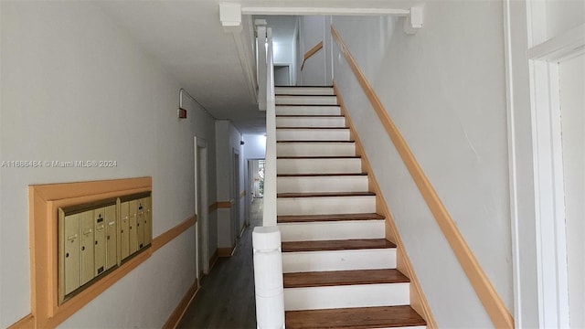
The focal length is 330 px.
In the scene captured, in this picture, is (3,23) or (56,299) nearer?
(3,23)

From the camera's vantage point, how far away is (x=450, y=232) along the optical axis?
5.21 ft

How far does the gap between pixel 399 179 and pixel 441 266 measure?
2.29 ft

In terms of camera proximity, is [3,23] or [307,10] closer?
[3,23]

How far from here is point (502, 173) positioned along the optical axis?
1.25 m

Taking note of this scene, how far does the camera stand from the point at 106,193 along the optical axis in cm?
186

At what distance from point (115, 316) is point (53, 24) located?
5.36 ft

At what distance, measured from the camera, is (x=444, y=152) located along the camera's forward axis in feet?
5.43

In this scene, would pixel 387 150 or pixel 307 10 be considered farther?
pixel 387 150

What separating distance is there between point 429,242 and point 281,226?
104 cm

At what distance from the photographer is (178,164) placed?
135 inches

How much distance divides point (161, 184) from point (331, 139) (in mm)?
1773

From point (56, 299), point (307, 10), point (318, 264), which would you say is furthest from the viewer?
point (318, 264)

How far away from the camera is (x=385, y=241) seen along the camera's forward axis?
2395 millimetres

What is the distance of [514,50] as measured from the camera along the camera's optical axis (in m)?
1.15

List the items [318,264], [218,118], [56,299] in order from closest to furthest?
[56,299] < [318,264] < [218,118]

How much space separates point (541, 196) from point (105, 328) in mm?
2184

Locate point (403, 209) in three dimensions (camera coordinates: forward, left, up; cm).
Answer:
(219, -74, -30)

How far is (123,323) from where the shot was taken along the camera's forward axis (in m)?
2.10

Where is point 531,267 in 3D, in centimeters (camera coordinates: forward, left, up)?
(109, -80, -34)

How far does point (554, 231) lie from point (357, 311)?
1.24m

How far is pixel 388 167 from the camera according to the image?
245 centimetres

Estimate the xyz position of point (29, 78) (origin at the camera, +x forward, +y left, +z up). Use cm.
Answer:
(128, 102, 34)
